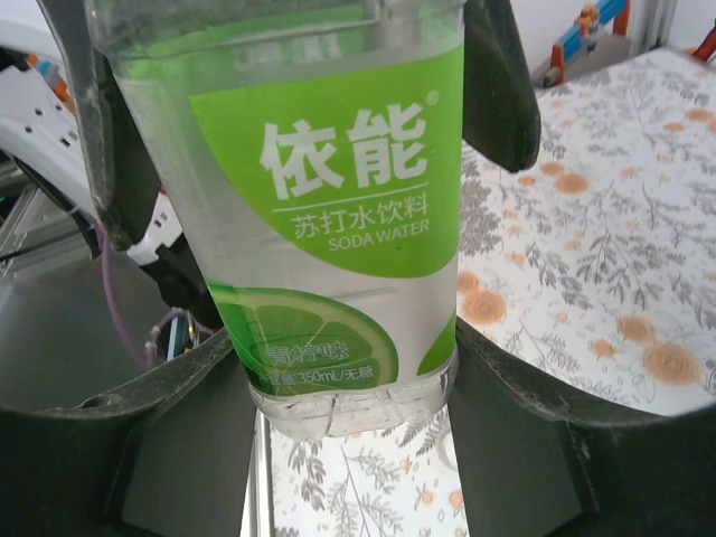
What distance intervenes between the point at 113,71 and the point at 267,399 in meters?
0.077

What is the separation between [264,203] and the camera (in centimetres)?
7.6

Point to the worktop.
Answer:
(604, 257)

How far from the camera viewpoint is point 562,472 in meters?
0.062

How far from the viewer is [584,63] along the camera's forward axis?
0.778 meters

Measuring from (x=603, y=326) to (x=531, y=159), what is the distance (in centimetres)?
38.9

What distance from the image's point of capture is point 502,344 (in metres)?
0.444

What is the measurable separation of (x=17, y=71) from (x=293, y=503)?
1.476 ft

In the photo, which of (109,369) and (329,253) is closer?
(329,253)

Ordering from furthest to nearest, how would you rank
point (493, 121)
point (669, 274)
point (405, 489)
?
1. point (669, 274)
2. point (405, 489)
3. point (493, 121)

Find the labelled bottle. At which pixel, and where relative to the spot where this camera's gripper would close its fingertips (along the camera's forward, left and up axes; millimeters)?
(335,224), offset (-70, 3, 27)

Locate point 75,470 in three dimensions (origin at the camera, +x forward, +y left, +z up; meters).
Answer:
(0.053, 0.035, -0.025)

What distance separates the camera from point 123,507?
6.3cm

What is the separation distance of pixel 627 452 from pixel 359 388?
6.5 centimetres

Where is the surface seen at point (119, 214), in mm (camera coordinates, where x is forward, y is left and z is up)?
(88, 49, 11)

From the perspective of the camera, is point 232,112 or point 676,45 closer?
point 232,112

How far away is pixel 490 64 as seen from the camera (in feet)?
0.335

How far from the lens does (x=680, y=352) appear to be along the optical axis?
38.9 centimetres

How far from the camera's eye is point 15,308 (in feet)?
2.420
